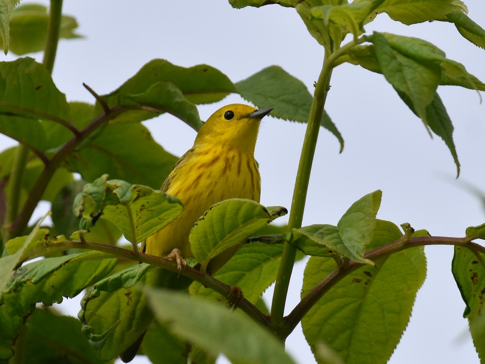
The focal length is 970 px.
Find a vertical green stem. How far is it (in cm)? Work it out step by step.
Pixel: (305, 181)
Endpoints: (281, 336), (336, 50)
Apparent size = sqrt((336 - 281)**2 + (336 - 50)**2) = 291 px
Actual size ~ 9.5 cm
Depth = focal length * actual size / apparent size = 970 * 9.5 / 291 = 31.7 cm
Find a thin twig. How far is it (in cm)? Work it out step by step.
Pixel: (98, 99)
Endpoints: (83, 82), (109, 111)
Apparent size = sqrt((109 - 83)**2 + (111 - 82)**2) = 39 px
Actual size ~ 1.7 cm
Depth = focal length * actual size / apparent size = 970 * 1.7 / 39 = 42.3 cm
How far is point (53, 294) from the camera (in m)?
0.33
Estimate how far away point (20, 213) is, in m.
0.41
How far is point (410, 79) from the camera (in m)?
0.28
